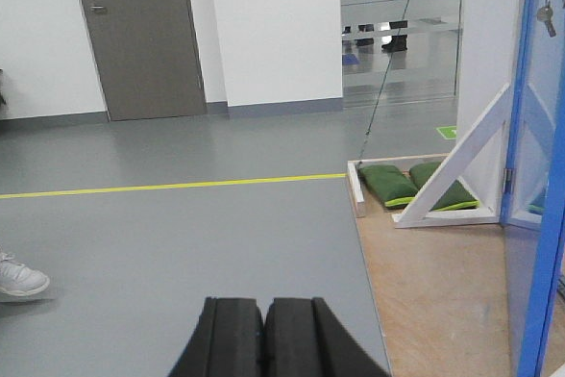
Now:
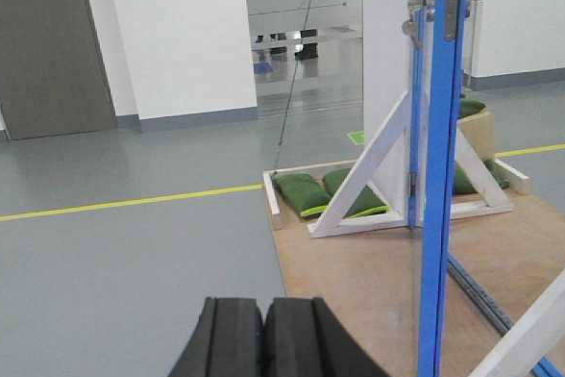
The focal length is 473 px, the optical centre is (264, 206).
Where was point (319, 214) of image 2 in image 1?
[404, 206]
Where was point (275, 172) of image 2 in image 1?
[360, 162]
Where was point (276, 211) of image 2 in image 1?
[360, 199]
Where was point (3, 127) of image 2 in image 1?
[105, 108]
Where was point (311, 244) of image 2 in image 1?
[396, 234]
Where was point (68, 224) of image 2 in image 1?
[162, 199]
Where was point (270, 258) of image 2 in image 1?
[352, 244]
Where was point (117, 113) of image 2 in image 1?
[208, 100]
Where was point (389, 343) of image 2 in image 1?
[474, 335]
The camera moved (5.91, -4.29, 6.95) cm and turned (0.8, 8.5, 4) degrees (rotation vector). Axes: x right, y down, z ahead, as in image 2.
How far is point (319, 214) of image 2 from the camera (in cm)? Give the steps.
In image 1: (404, 206)
Lens distortion: small
Corrected for the turn = (404, 206) rotated by (-0.8, -8.5, -4) degrees = (330, 205)
Disparity in x = 330 - 319 = 11 px
Pixels from centre = 330 - 264 = 66 px
Depth = (focal length · move right - pixels from centre · move ahead) / disparity = (473 · 5.91 - 66 · 6.95) / 11 = (2795.43 - 458.7) / 11 = 2336.73 / 11 = 212.4 cm
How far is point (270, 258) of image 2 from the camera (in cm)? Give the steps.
In image 1: (352, 244)
Lens distortion: small
Corrected for the turn = (352, 244) rotated by (-0.8, -8.5, -4) degrees = (284, 246)
Disparity in x = 284 - 270 = 14 px
Pixels from centre = 284 - 264 = 20 px
Depth = (focal length · move right - pixels from centre · move ahead) / disparity = (473 · 5.91 - 20 · 6.95) / 14 = (2795.43 - 139) / 14 = 2656.43 / 14 = 189.7 cm
